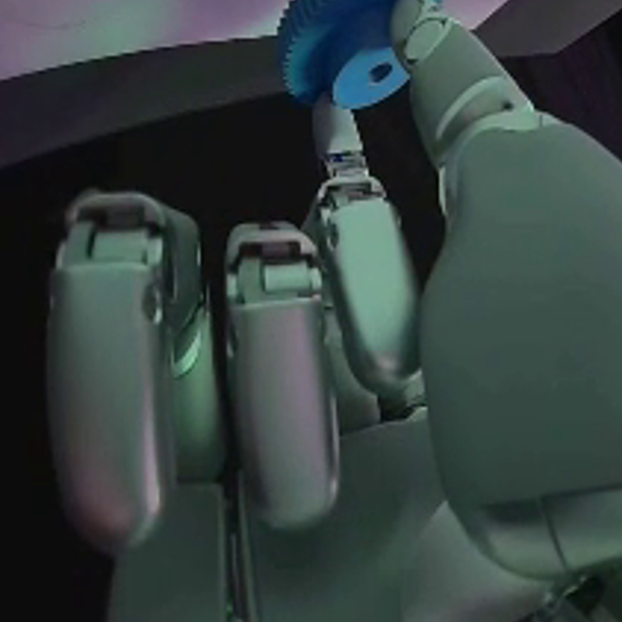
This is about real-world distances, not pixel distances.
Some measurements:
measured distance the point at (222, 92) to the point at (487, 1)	20.7 cm
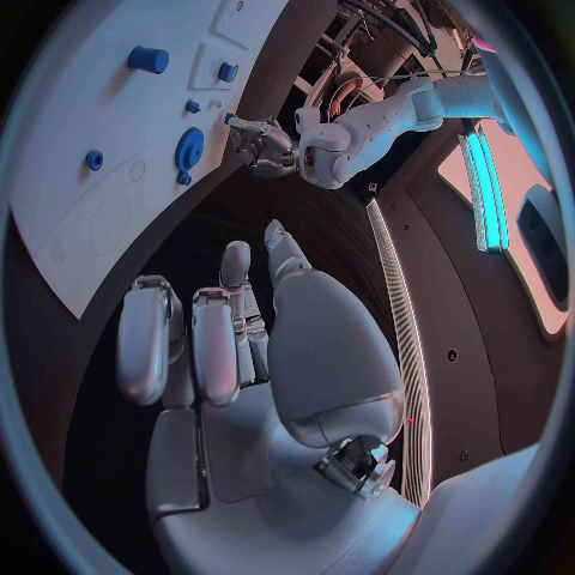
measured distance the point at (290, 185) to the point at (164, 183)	144.5 cm
